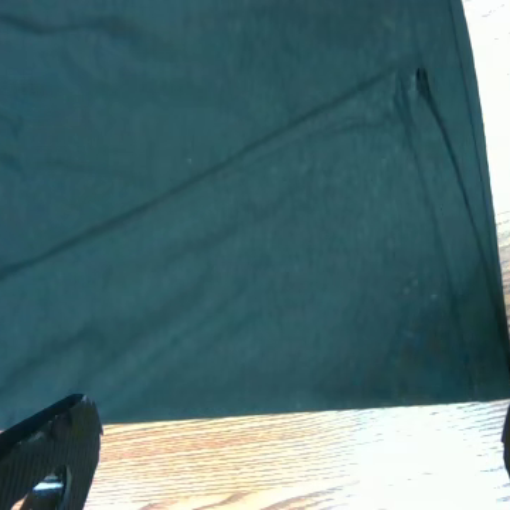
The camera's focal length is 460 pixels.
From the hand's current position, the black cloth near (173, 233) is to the left.
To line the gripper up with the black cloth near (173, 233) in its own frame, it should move 8.3 centimeters to the left and 4.0 centimeters down.
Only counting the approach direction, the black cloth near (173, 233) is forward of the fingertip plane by 20.1 centimeters.
